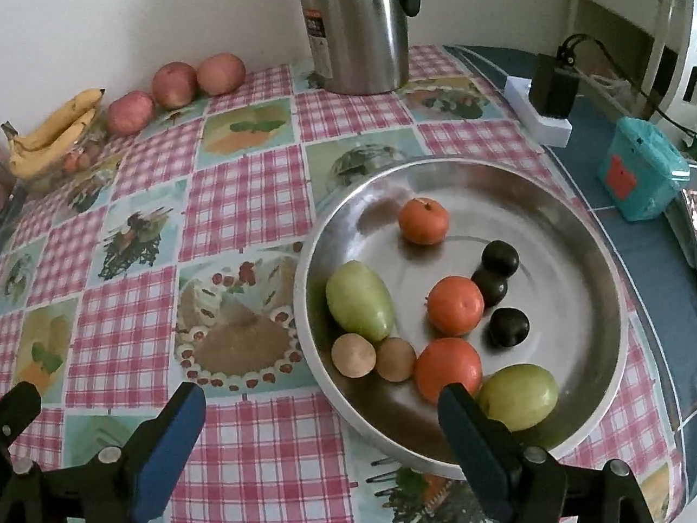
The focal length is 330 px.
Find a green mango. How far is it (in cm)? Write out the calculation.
Pixel: (358, 297)
Endpoints: (340, 266), (380, 340)
Span in the image = √((380 − 340)² + (340 − 266)²) = 84 px
True span ≈ 5.1 cm
Distance from the camera = focal length × true span / span in the image = 330 × 5.1 / 84 = 20.0 cm
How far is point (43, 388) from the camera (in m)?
0.236
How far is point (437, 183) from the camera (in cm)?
24.5
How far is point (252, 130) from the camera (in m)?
0.344
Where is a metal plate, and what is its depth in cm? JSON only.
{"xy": [566, 283], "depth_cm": 20.1}
